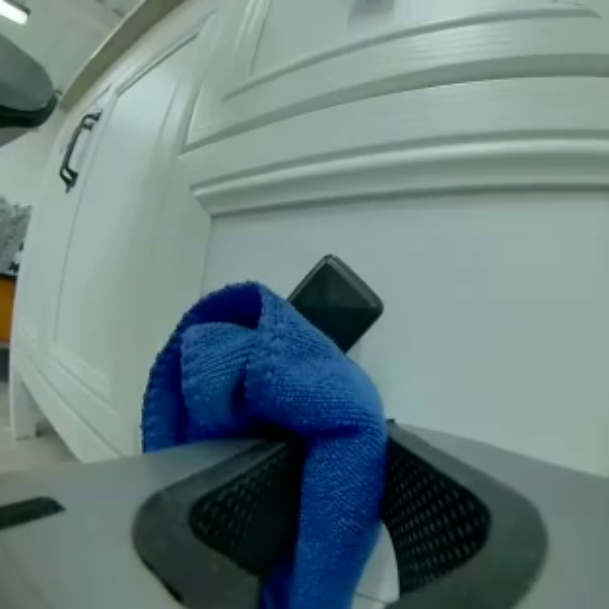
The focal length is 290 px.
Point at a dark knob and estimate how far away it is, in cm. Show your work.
Position in the image: (336, 299)
Endpoints: (306, 274), (369, 329)
Apparent size = √((369 - 306)² + (329 - 274)²) = 84 px
Real size ≈ 3.0 cm
Distance = focal length · real size / apparent size = 290 · 3.0 / 84 = 10.4 cm
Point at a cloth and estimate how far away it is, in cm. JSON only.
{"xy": [278, 410], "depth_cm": 8.0}
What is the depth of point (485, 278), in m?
0.098
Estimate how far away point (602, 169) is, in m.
0.082
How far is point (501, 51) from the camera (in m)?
0.101
